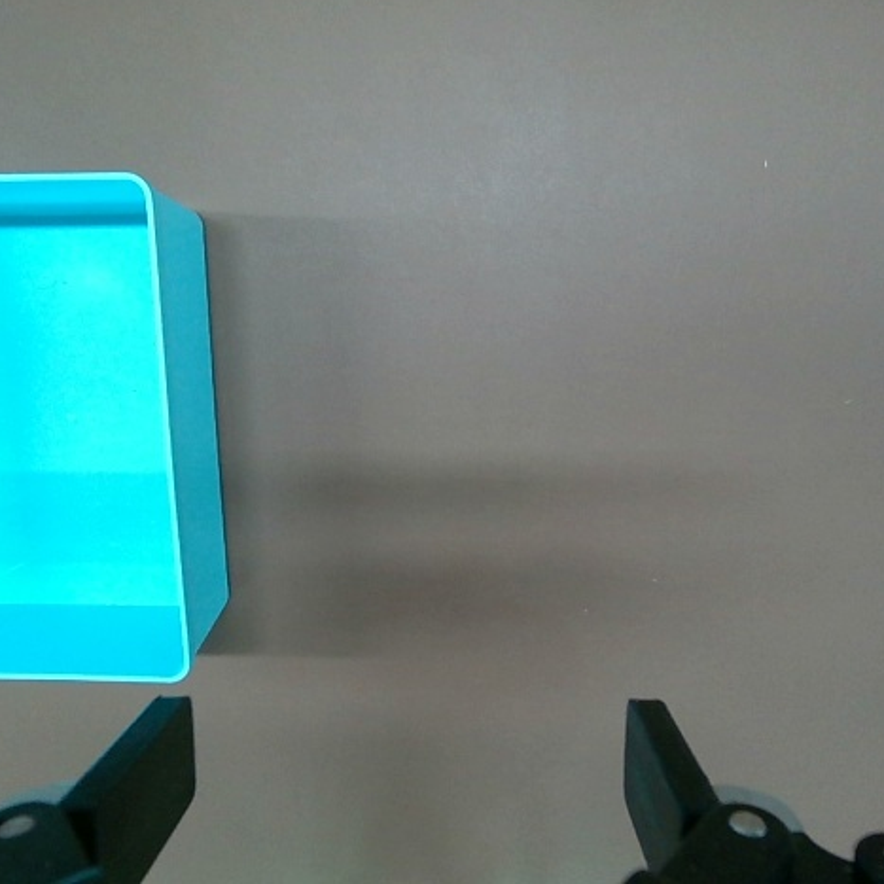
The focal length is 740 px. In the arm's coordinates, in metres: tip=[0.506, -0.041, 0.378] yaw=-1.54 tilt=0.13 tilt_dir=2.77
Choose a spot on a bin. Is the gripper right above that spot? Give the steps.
Bin: pixel (182, 430)
Where the gripper would land: (473, 413)
Gap right in the image ≈ -0.186 m
Gap up in the image ≈ 0.004 m
Image right, in the arm's axes = (cos(yaw), sin(yaw)) = (cos(-1.54), sin(-1.54)) = (0.031, -1.000)
Image up, in the arm's axes = (-sin(yaw), cos(yaw)) = (1.000, 0.031)
Move = gap right * image right + gap up * image up = -0.186 * (0.031, -1.000) + 0.004 * (1.000, 0.031) = (-0.002, 0.186) m
Goal = tip + move = (0.506, -0.041) + (-0.002, 0.186) = (0.504, 0.145) m
Length of the move = sqrt((-0.002)^2 + 0.186^2) = 0.186 m
Lined up (within 0.02 m)? 0.186 >= 0.02, so no
